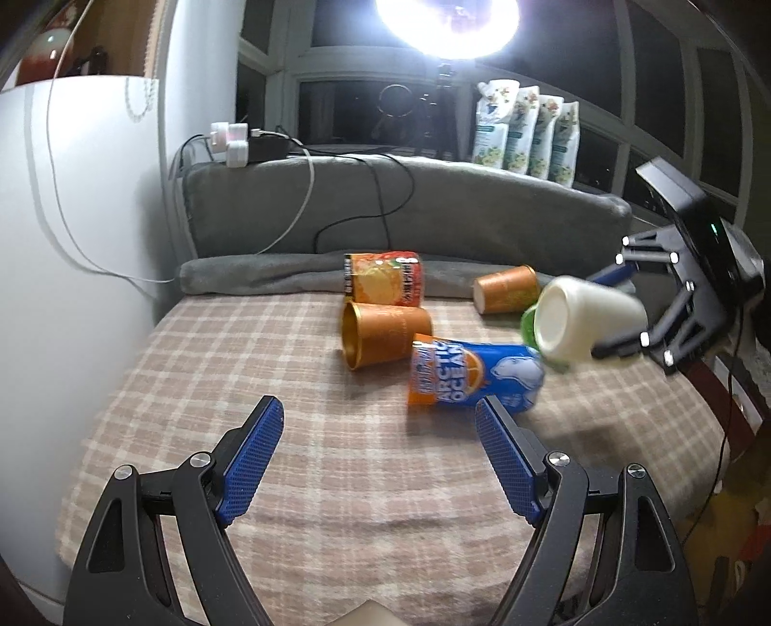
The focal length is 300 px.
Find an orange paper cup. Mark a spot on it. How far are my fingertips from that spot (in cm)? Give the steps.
Where the fingertips would meet: at (379, 398), depth ≈ 13.1 cm
Orange paper cup: at (378, 333), depth ≈ 28.2 cm
Forward = object depth - fingertip depth = 28.2 - 13.1 = 15.1 cm
Right of the fingertips ≈ -0.1 cm
Down from the fingertips ≈ -2.3 cm
Straight-line distance = sqrt(forward^2 + right^2 + down^2) = sqrt(15.1^2 + (-0.1)^2 + (-2.3)^2) = 15.3 cm
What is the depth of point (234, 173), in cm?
38.0
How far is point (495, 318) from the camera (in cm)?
41.2
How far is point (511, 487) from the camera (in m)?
0.077
